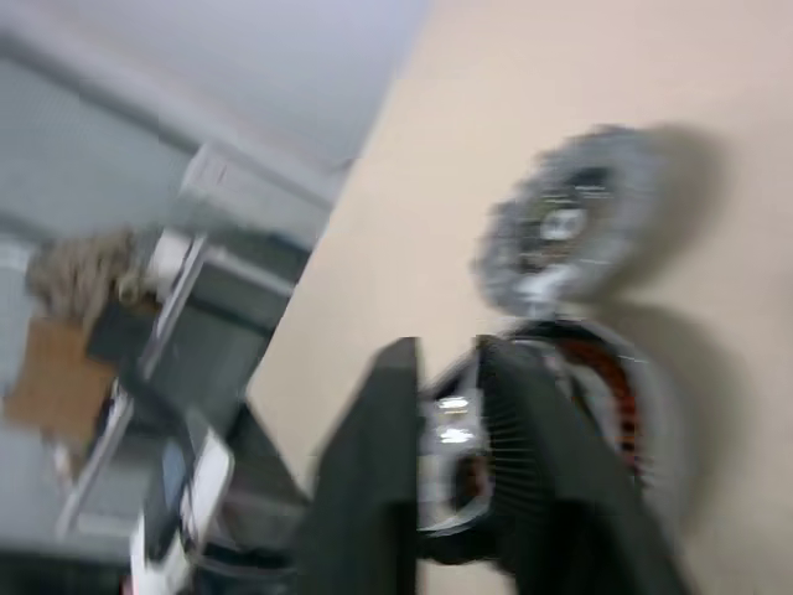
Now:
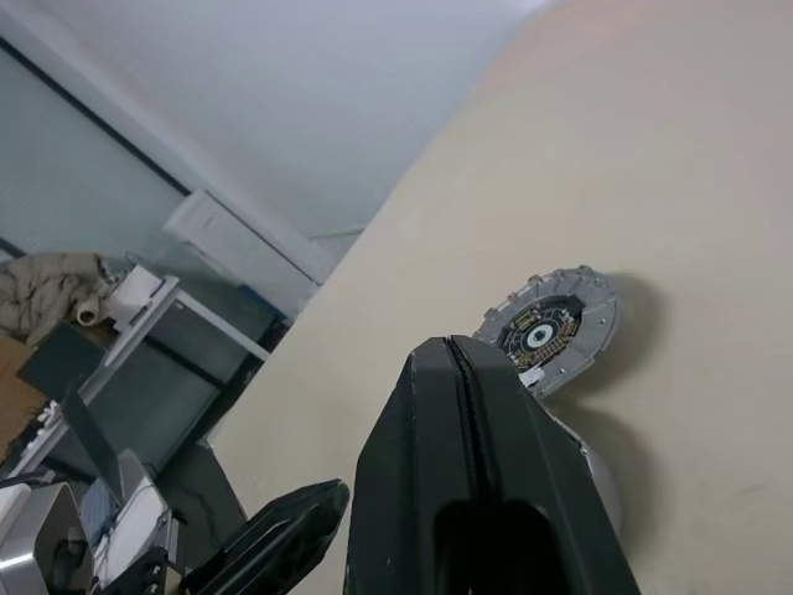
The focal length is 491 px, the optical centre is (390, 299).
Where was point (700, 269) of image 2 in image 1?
[769, 96]
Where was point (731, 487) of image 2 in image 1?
out of view
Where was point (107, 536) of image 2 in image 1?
[189, 491]
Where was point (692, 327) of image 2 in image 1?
[764, 176]
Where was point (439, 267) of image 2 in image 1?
[445, 169]
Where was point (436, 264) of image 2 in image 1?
[442, 167]
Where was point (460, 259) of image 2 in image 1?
[466, 156]
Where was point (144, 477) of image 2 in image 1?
[210, 434]
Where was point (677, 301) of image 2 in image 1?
[739, 147]
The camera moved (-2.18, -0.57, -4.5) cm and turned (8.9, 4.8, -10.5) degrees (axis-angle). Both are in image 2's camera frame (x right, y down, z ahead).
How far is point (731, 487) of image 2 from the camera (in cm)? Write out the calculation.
In image 1: out of view, so can't triangulate
Estimated depth ≈ 18.2 cm
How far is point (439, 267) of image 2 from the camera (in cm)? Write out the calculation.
In image 1: (445, 169)
Lens distortion: small
Without the rotation = (445, 169) rotated by (-8.9, -4.8, 10.5) degrees = (418, 256)
Shift in x = 418 - 439 = -21 px
Pixels from centre = 418 - 390 = 28 px
Depth = (focal length * move right - pixels from centre * move ahead) / shift = (491 * (-2.18) - 28 * (-4.5)) / (-21) = (-1070.38 - (-126)) / (-21) = -944.38 / (-21) = 45.0 cm
